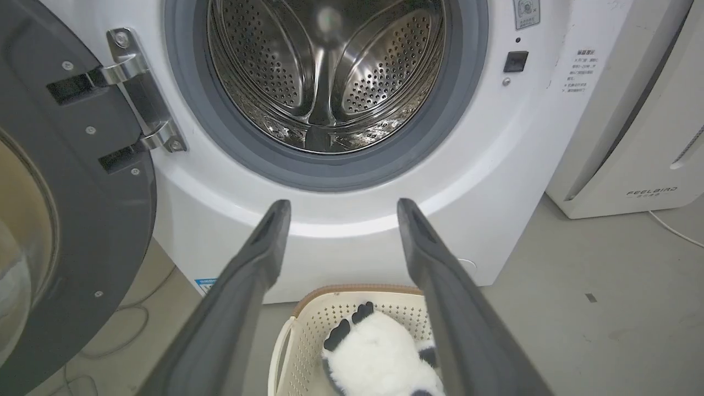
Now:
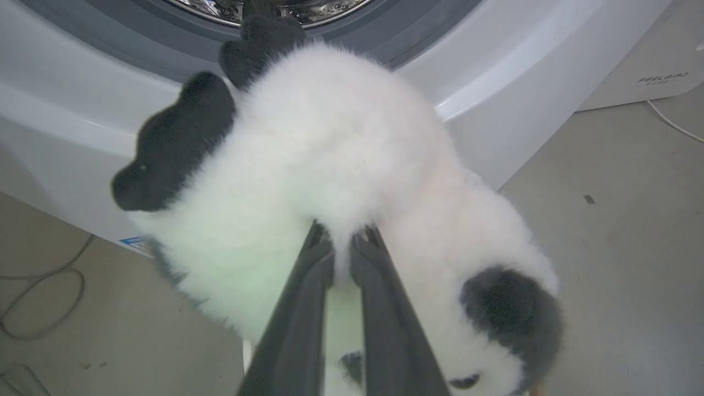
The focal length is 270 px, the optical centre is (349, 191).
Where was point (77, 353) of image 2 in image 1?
[127, 376]
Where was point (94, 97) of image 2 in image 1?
[222, 183]
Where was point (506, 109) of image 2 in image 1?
[472, 209]
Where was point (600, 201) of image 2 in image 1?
[602, 300]
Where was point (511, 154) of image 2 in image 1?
[493, 245]
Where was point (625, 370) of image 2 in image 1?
out of view
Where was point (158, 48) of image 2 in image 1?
[263, 163]
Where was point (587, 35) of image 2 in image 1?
[513, 165]
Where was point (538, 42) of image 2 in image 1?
[481, 168]
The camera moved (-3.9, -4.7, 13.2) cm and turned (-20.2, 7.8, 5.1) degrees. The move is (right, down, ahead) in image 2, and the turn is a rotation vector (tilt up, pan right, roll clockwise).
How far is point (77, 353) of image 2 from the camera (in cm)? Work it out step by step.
Match in image 1: (127, 376)
Lens distortion: too large to triangulate
Estimated depth: about 41.1 cm
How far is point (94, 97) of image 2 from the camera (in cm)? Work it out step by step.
Match in image 1: (222, 183)
Lens distortion: too large to triangulate
Estimated depth: about 20.1 cm
